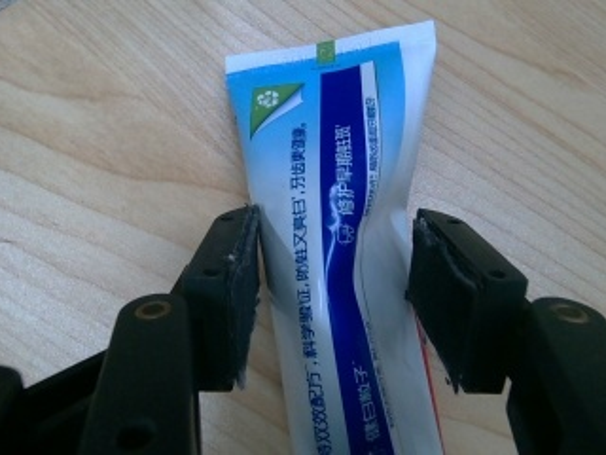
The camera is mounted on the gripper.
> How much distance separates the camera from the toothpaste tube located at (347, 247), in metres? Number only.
0.10
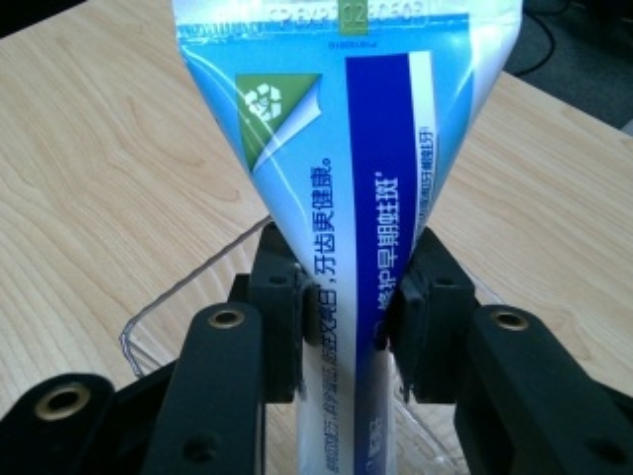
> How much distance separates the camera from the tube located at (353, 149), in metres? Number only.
0.08
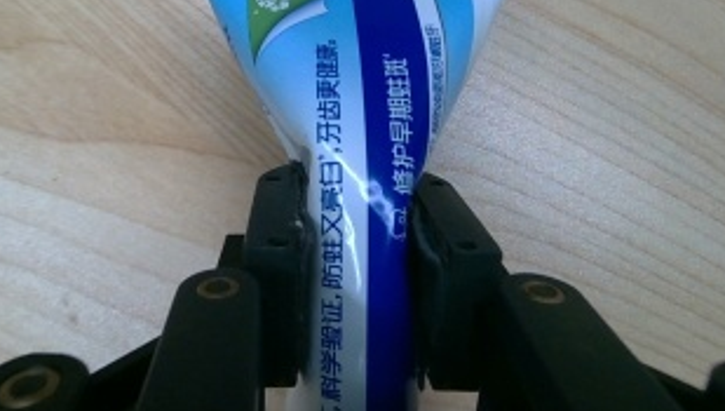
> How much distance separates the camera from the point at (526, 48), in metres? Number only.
0.13
